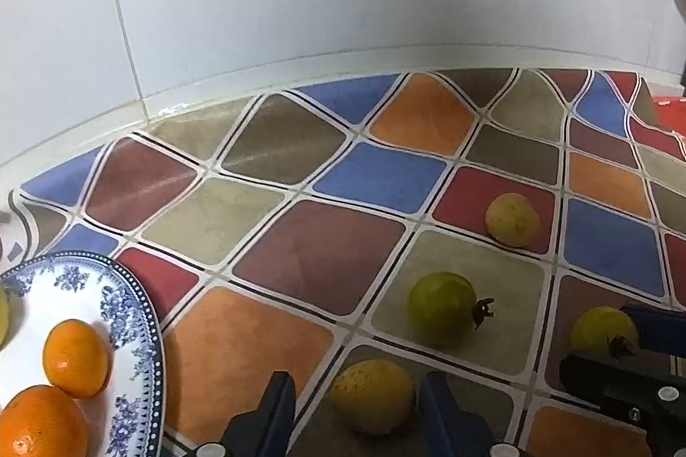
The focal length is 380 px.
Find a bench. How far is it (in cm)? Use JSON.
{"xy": [298, 260], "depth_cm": 18.4}
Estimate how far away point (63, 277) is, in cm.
17.1
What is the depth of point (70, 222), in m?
0.219
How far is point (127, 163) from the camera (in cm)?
21.7
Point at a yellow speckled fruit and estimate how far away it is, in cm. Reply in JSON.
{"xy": [372, 395], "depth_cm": 11.6}
